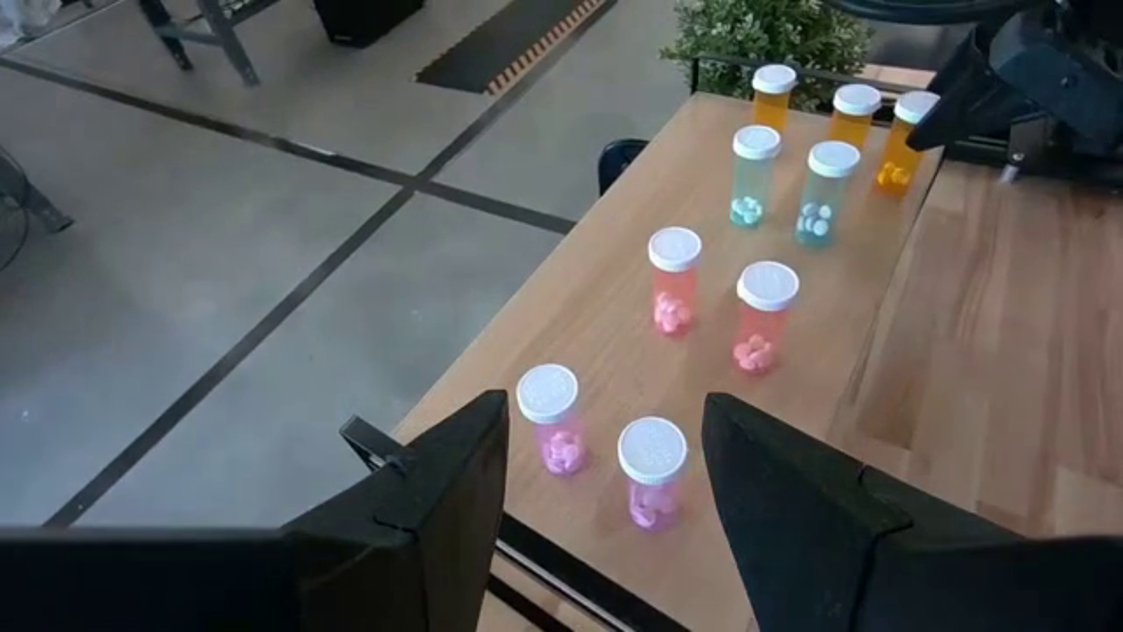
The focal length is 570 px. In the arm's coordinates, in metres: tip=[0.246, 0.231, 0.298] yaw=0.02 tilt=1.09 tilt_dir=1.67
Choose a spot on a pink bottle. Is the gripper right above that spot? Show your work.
Pink bottle: pixel (653, 439)
Where the gripper would land: (645, 616)
Offset right in the picture ≈ 0.010 m
Offset up in the picture ≈ 0.055 m
Picture right, in the arm's axes = (cos(yaw), sin(yaw)) = (cos(0.02), sin(0.02)) = (1.000, 0.020)
Picture up, in the arm's axes = (-sin(yaw), cos(yaw)) = (-0.020, 1.000)
Move = offset right × picture right + offset up × picture up = 0.010 × (1.000, 0.020) + 0.055 × (-0.020, 1.000) = (0.009, 0.055) m
New position = tip + move = (0.246, 0.231) + (0.009, 0.055) = (0.255, 0.286) m
Length of the move = √(0.009² + 0.055²) = 0.056 m
Lined up (within 0.02 m)? 0.056 ≥ 0.02, so no
